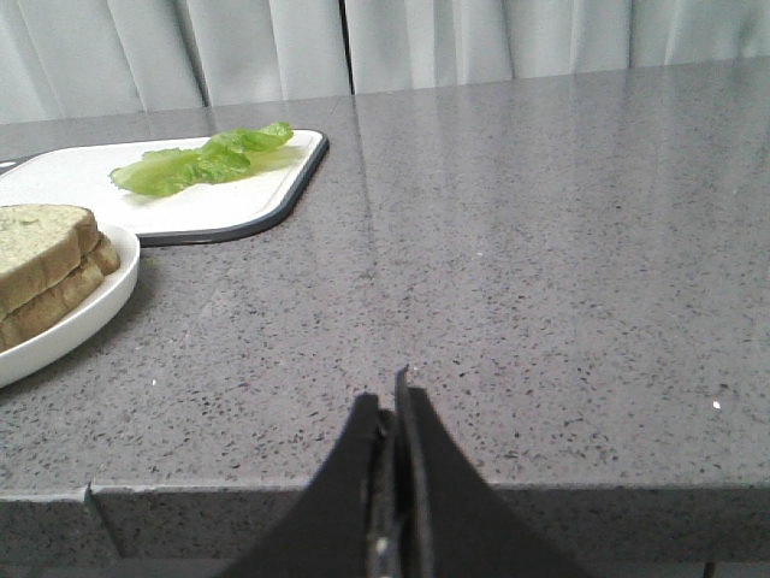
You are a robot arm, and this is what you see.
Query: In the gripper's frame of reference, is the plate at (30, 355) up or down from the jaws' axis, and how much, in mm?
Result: down 54 mm
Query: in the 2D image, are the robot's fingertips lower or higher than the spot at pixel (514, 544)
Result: higher
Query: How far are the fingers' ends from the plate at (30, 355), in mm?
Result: ~214 mm
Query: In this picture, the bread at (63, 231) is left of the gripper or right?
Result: left
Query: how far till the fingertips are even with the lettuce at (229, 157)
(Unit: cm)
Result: ~38.5 cm
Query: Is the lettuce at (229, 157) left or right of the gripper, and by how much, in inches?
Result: left 5.1 in
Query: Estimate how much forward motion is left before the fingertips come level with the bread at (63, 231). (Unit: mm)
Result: ~212 mm
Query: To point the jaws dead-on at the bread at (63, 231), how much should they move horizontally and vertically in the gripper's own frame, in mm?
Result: left 177 mm, then down 21 mm
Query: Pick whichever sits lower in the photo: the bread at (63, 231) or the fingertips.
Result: the fingertips
